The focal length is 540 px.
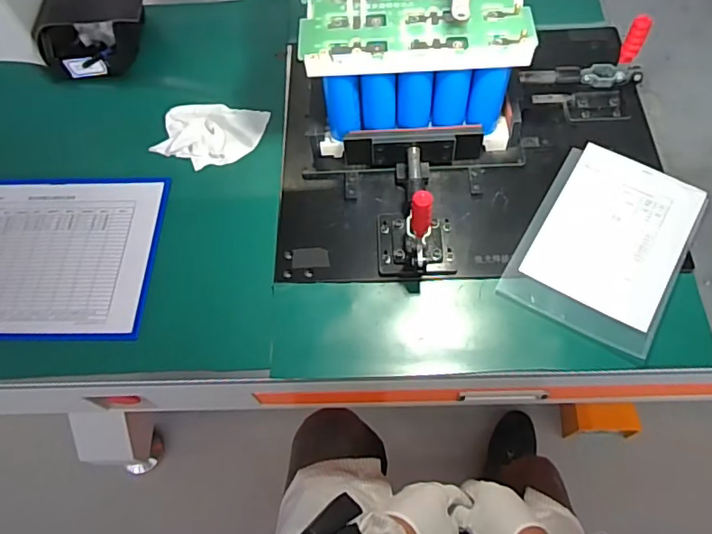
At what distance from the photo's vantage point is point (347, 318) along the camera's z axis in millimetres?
613

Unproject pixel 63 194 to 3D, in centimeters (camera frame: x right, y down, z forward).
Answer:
(-38.4, -9.5, 71.0)

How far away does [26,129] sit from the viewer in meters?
0.759

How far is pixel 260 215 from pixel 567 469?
96.7 cm

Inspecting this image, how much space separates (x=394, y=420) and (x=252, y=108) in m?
0.765

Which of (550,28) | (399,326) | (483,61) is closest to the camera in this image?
(483,61)

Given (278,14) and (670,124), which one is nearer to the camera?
(670,124)

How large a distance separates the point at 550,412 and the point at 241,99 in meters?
0.973

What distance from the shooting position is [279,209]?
2.210 feet

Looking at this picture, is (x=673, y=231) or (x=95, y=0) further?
(x=95, y=0)

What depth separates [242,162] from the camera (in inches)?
28.06

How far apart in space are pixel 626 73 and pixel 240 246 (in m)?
0.530

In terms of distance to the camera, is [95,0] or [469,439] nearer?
[95,0]

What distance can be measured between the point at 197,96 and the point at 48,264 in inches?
11.88

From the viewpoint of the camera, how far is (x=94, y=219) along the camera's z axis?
0.681 metres

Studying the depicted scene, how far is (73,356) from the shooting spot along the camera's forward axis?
1.961ft

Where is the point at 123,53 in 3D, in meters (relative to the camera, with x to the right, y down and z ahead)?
(-0.335, -0.306, 0.776)

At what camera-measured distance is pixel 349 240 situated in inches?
25.40

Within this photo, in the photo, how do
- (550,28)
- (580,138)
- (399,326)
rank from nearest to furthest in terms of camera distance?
(399,326) → (580,138) → (550,28)

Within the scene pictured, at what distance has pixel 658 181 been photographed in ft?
2.119

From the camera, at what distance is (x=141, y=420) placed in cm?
112.5

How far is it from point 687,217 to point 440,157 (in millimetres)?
293

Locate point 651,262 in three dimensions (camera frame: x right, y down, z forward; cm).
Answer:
(33.2, -0.5, 60.4)
